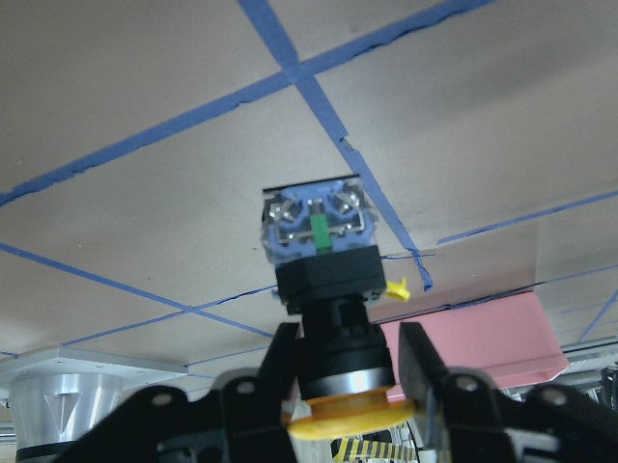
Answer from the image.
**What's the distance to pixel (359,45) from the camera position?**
188 millimetres

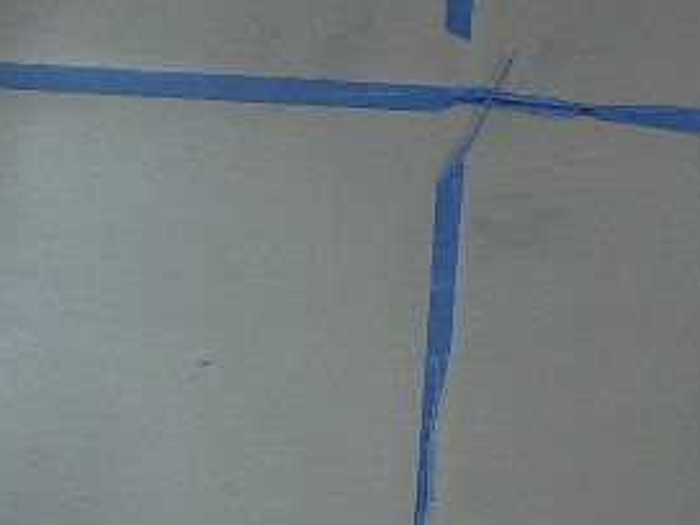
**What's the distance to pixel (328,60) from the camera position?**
455 millimetres

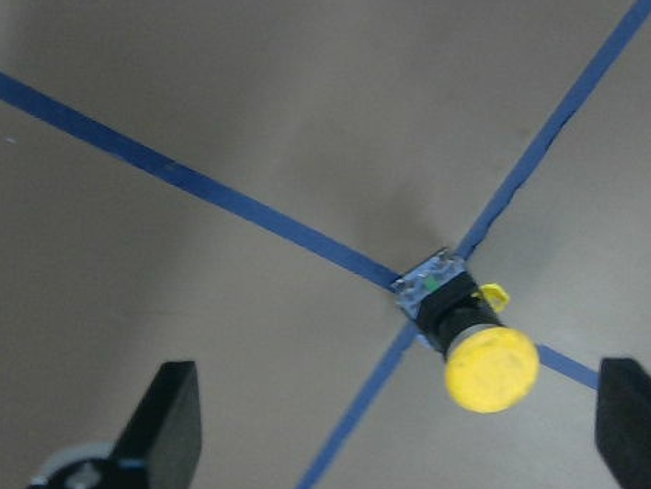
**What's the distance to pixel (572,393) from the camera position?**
365 millimetres

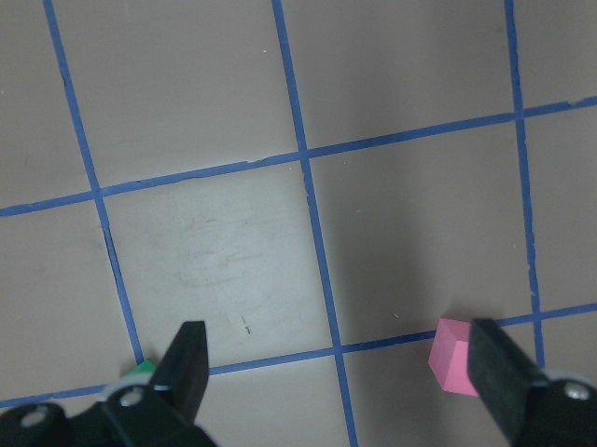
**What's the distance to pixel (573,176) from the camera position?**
481 millimetres

